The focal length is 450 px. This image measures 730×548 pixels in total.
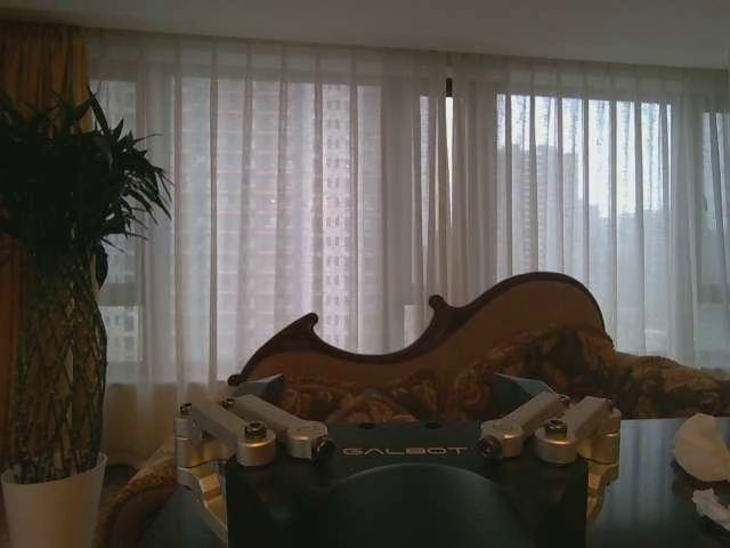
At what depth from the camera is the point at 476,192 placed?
2.707m

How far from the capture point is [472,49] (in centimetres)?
243.2

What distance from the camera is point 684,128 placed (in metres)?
2.878

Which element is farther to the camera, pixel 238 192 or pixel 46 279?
pixel 238 192

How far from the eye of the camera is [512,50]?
7.997 ft

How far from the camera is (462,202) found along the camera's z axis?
2690 mm

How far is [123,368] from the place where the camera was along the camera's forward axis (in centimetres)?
245.1

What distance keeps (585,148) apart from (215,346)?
8.288ft

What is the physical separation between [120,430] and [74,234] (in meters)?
1.290

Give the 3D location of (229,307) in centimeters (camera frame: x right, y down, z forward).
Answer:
(-75.4, 15.7, 249.6)

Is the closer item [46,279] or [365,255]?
[46,279]

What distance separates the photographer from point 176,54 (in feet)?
8.101

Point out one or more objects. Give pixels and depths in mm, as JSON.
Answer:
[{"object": "paper wad", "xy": [697, 446], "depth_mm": 568}]

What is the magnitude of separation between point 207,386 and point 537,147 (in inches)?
94.60

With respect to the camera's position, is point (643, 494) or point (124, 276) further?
point (124, 276)

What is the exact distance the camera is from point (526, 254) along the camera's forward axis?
8.985 feet

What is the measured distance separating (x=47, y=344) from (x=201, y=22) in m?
1.645

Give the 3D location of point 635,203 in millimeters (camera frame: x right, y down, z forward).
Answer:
(1712, -478, 2822)
